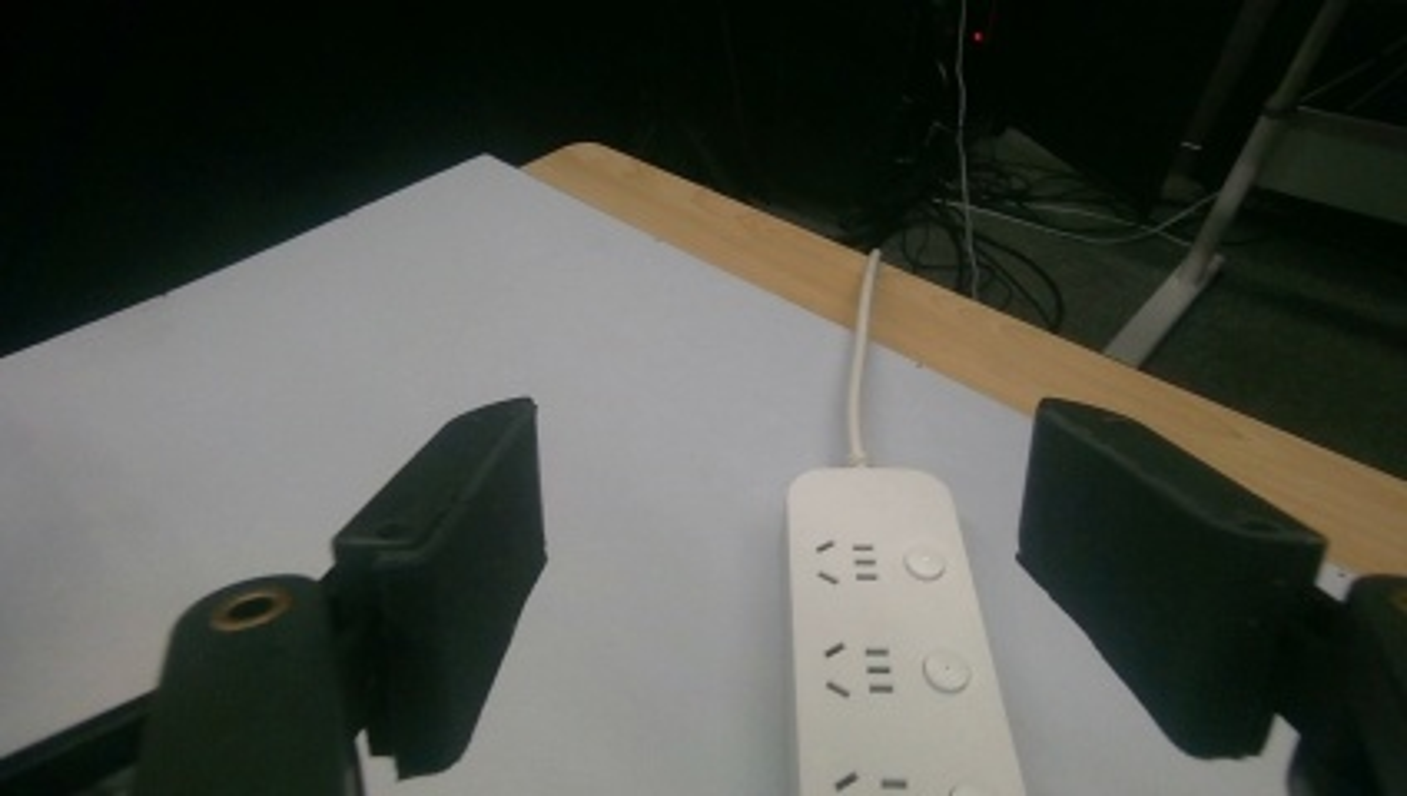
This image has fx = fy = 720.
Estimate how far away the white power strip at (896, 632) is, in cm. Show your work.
Physical span ≈ 6.4 cm
Edges: (795, 636), (984, 629)
Span in the image = √((984 − 795)² + (636 − 629)²) = 189 px
Depth = focal length × physical span / span in the image = 720 × 6.4 / 189 = 24.4 cm
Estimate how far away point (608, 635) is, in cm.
28.2
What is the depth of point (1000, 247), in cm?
163.3
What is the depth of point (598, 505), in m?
0.33
